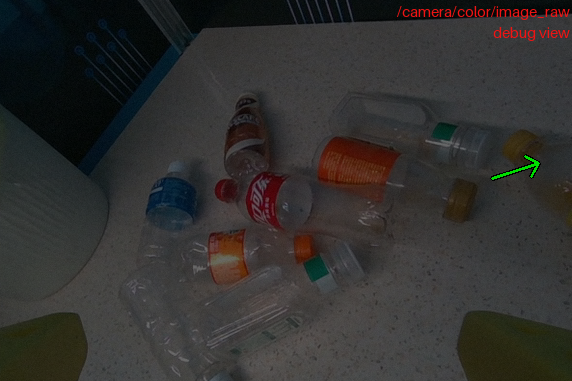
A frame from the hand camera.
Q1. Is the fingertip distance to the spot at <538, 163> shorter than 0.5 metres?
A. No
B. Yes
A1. B

